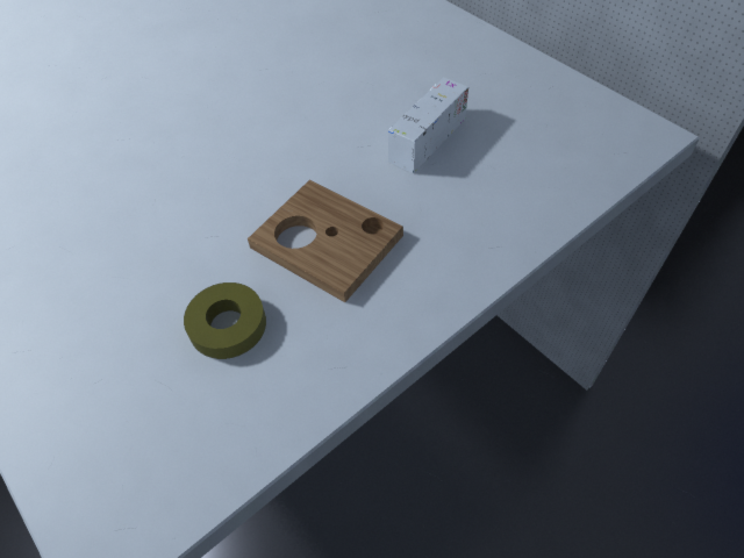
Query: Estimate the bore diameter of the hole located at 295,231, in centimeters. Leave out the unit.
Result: 4.3
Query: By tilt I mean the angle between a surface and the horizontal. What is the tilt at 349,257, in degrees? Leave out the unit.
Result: 0
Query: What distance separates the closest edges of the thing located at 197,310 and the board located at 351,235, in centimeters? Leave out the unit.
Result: 4.5
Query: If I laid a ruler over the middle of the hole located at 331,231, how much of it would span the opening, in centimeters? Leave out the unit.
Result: 1.3
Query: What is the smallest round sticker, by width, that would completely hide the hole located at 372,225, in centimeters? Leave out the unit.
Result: 2.2
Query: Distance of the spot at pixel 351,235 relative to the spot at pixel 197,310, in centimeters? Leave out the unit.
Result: 16.6
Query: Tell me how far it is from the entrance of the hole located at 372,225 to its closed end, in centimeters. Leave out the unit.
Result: 1.3
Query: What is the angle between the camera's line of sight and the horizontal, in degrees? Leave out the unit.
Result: 53
